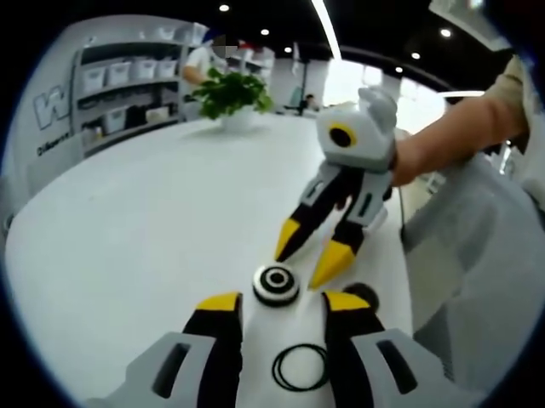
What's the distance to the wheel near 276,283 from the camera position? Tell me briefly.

Looks like 5.9 inches.

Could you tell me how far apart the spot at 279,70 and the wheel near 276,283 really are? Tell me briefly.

Best guess: 212.2 inches.

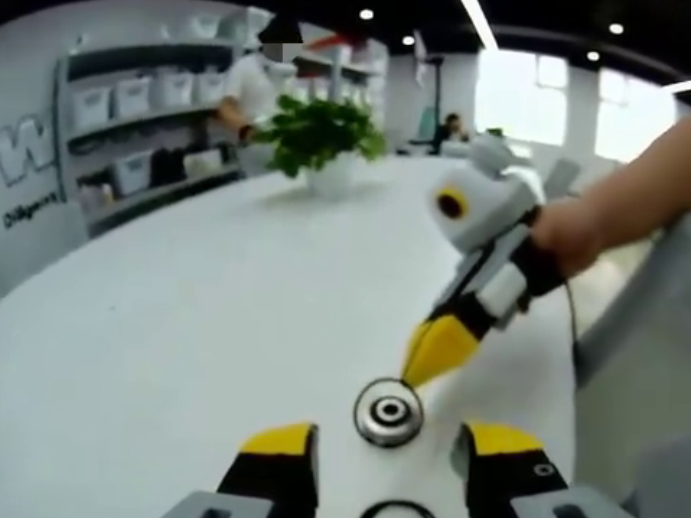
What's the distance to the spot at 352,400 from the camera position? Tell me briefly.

Looks like 9.2 inches.

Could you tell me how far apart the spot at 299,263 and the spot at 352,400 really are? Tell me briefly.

Best guess: 10.8 inches.

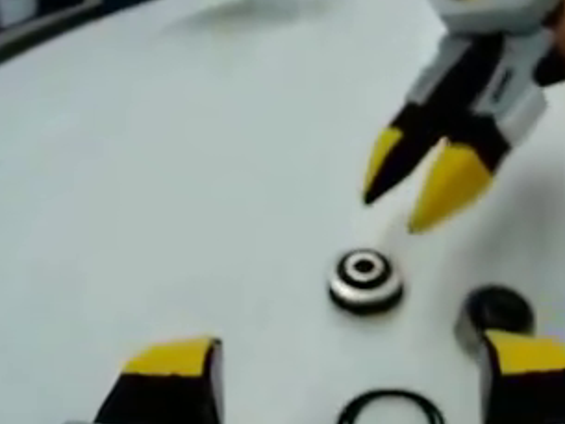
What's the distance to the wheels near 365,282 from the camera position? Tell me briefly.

Looks like 8.0 inches.

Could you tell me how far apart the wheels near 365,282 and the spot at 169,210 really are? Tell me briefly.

Best guess: 6.5 inches.

